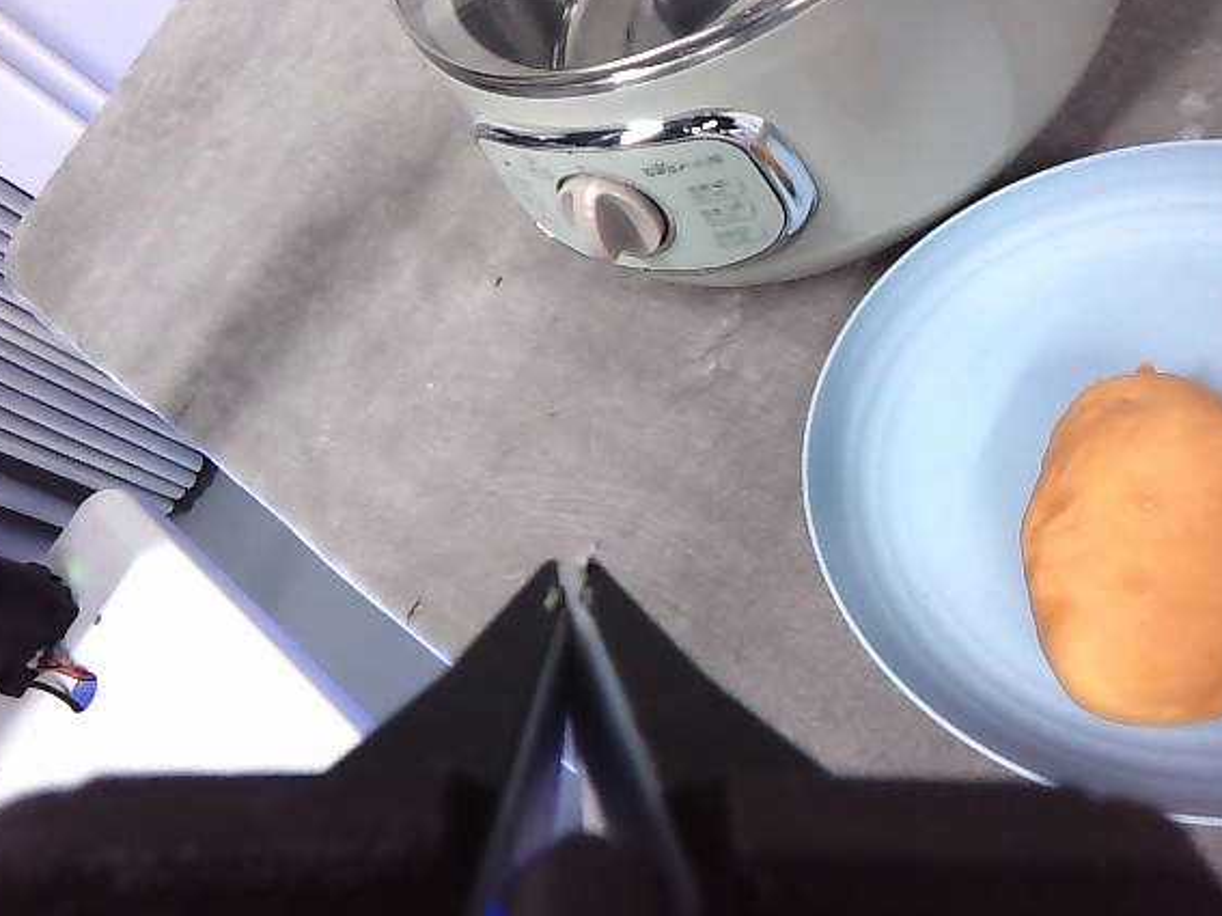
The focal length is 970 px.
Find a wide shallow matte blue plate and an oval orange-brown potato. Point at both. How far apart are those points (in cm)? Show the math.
Wide shallow matte blue plate: pixel (1098, 266), depth ≈ 32.1 cm
Oval orange-brown potato: pixel (1136, 509), depth ≈ 23.9 cm
Offset in the image plane ≈ 7.9 cm
Depth offset = 32.1 - 23.9 = 8.2 cm
Straight-line distance = sqrt(offset in the image plane^2 + depth offset^2) = sqrt(7.9^2 + 8.2^2) = 11.4 cm
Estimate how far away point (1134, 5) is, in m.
0.361
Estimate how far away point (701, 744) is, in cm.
8.4
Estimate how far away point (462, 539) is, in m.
0.408
